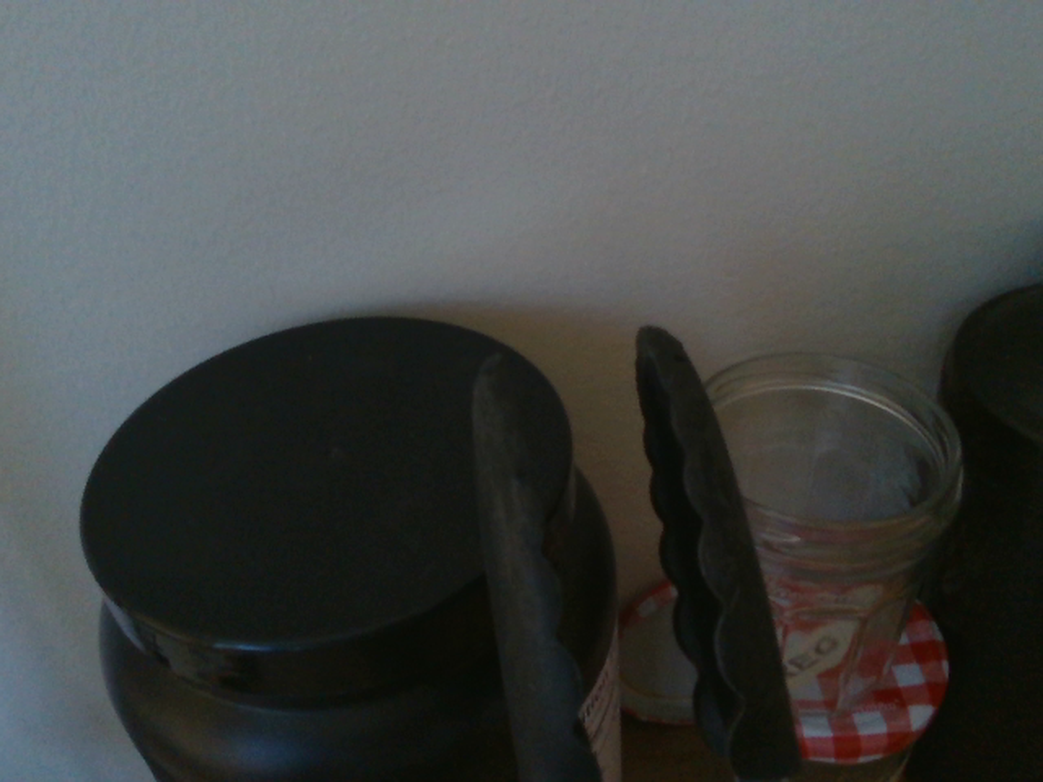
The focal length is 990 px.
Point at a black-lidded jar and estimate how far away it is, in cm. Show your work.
Pixel: (281, 509)
Opposite edges: (85, 549), (611, 549)
Size in pixels = 611 - 85 = 526 px
True size ≈ 12.4 cm
Depth = focal length × true size / size in pixels = 990 × 12.4 / 526 = 23.3 cm
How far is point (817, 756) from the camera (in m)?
0.293
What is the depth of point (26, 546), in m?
0.310
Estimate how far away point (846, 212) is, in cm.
29.0
